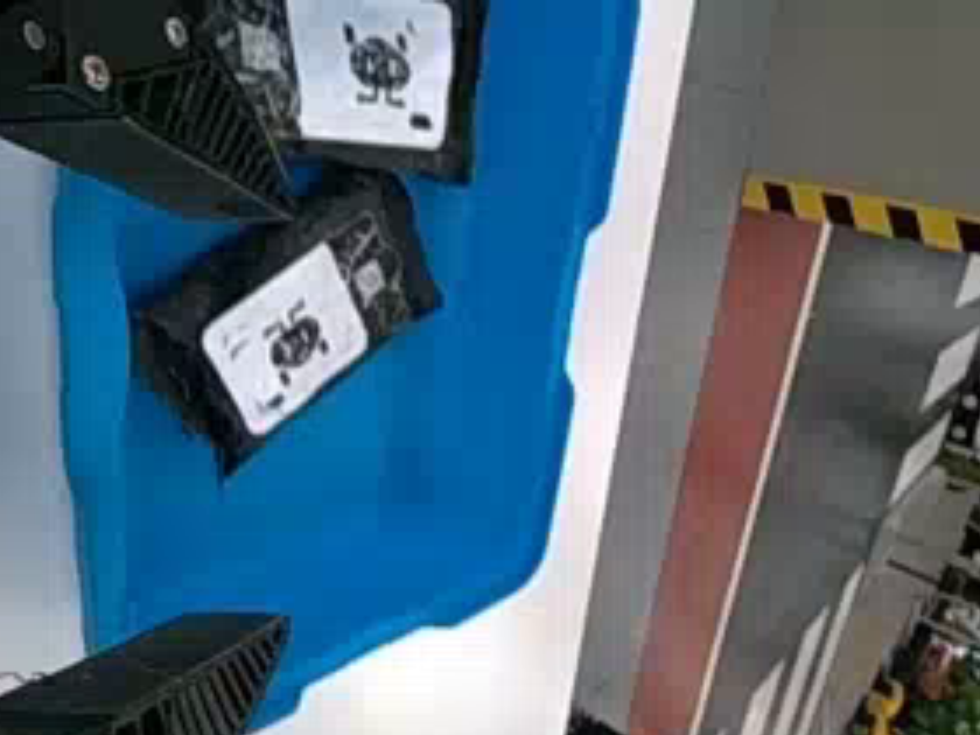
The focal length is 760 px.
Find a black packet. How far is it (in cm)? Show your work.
Location: (306, 292)
Edge pixels: (169, 404), (411, 209)
Apparent span = √((411 - 169)² + (404 - 209)²) = 311 px
Real span ≈ 13.1 cm
Distance from the camera = focal length × real span / apparent span = 760 × 13.1 / 311 = 32.0 cm
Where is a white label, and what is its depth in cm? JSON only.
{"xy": [288, 337], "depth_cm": 29.7}
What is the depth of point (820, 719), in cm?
729.6
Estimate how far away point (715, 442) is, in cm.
297.8
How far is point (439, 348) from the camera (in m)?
0.410
